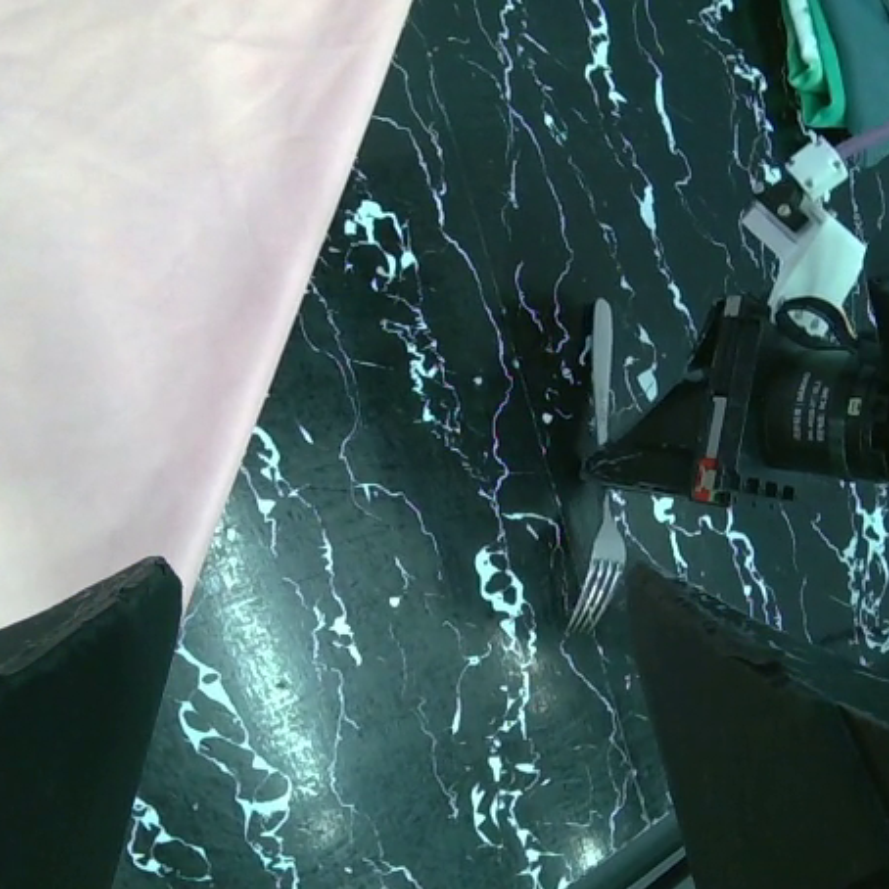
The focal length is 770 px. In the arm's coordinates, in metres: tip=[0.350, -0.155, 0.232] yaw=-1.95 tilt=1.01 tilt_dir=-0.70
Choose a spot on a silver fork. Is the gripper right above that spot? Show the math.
Silver fork: pixel (606, 566)
Where the gripper would land: (192, 548)
Gap right in the image ~ 0.230 m
Gap up in the image ~ -0.012 m
Image right, in the arm's axes = (cos(yaw), sin(yaw)) = (cos(-1.95), sin(-1.95)) = (-0.370, -0.929)
Image up, in the arm's axes = (-sin(yaw), cos(yaw)) = (0.929, -0.370)
Move = gap right * image right + gap up * image up = 0.230 * (-0.370, -0.929) + (-0.012) * (0.929, -0.370) = (-0.096, -0.209) m
Goal = tip + move = (0.350, -0.155) + (-0.096, -0.209) = (0.254, -0.364) m
Distance to move = sqrt((-0.096)**2 + (-0.209)**2) = 0.230 m
Lined up (within 0.02 m)? 0.230 >= 0.02, so no
